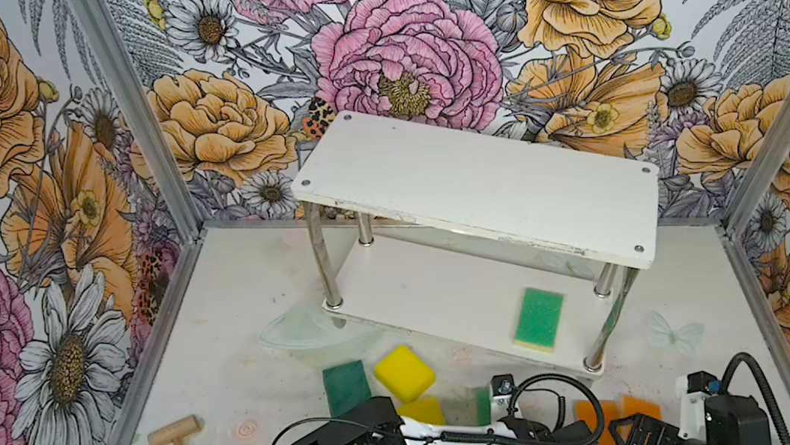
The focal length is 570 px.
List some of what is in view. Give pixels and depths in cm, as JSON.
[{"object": "small wooden mallet", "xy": [161, 434], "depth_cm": 91.0}]
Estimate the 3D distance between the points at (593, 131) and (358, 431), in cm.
82.0
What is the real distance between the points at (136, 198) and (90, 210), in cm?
15.4
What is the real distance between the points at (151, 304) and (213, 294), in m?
0.122
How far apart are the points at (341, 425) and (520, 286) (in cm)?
58.6
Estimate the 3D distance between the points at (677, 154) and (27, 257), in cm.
114.4
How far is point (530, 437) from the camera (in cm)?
67.2
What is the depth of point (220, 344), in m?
1.048
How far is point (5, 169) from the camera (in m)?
0.744
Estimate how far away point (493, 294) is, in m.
1.042
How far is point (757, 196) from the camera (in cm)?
120.4
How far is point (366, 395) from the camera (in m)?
0.937
